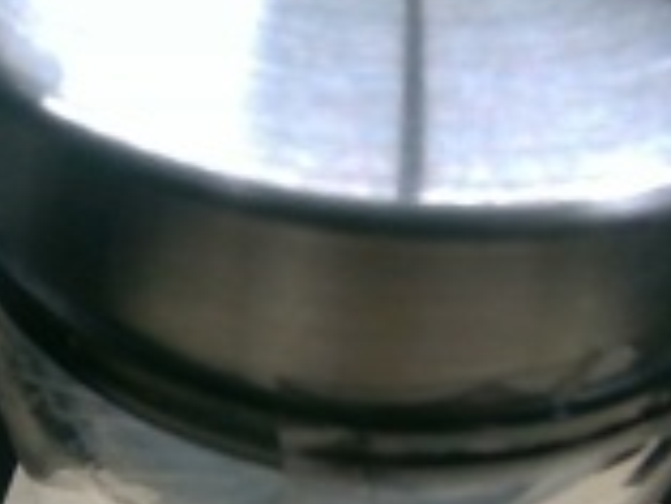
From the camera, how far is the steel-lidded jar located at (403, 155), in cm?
Approx. 4.4 centimetres.
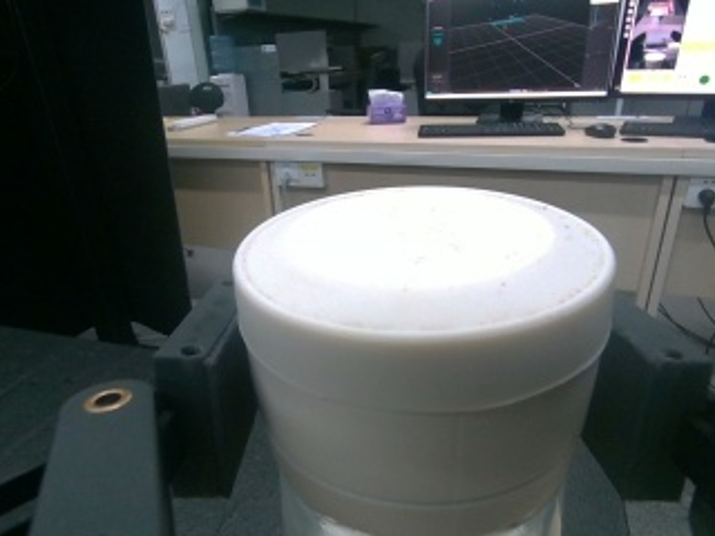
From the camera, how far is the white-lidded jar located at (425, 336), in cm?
Approx. 5.3 centimetres.
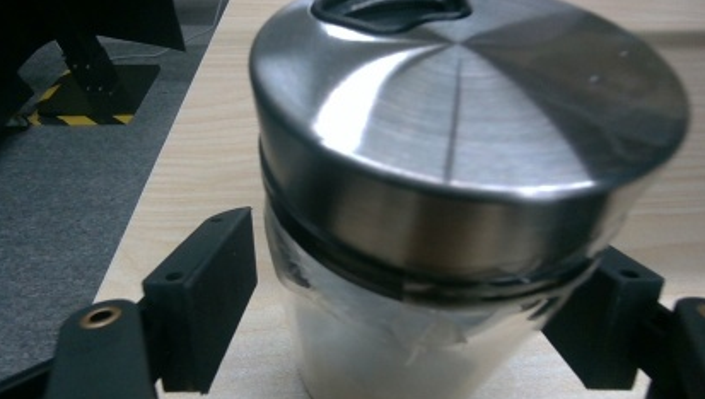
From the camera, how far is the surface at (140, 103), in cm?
Approx. 115.9 centimetres.
